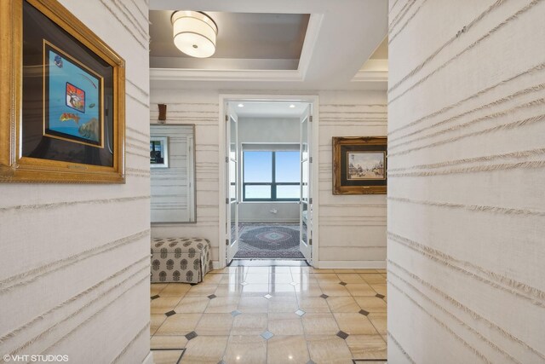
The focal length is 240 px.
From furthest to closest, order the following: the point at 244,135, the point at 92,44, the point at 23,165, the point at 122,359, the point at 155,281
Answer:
the point at 244,135 → the point at 155,281 → the point at 122,359 → the point at 92,44 → the point at 23,165

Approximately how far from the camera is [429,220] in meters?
1.05

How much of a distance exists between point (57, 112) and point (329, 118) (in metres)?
3.13

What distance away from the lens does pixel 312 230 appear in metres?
3.51

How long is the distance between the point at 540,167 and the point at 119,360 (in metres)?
1.75

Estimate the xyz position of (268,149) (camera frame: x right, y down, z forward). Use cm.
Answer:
(-11, -91, 684)

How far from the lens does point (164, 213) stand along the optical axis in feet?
11.3

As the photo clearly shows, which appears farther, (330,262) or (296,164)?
(296,164)

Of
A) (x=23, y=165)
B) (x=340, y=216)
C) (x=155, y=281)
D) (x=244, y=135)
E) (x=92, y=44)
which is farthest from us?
(x=244, y=135)

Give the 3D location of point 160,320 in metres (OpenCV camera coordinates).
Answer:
(-1.00, 1.24, 2.16)

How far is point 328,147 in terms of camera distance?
3.46 metres

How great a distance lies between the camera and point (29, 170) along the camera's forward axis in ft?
2.30

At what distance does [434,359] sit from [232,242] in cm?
316

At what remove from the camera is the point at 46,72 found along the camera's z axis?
0.76 metres

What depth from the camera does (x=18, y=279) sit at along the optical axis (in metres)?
0.70

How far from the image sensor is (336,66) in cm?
275

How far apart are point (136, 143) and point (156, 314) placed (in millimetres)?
1756

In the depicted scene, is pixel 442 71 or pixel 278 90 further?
pixel 278 90

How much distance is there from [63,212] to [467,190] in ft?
4.64

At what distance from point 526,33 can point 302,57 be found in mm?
2412

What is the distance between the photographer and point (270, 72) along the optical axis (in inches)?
122

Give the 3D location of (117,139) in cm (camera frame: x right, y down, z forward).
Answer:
(-72, -20, 112)

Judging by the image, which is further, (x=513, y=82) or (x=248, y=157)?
(x=248, y=157)
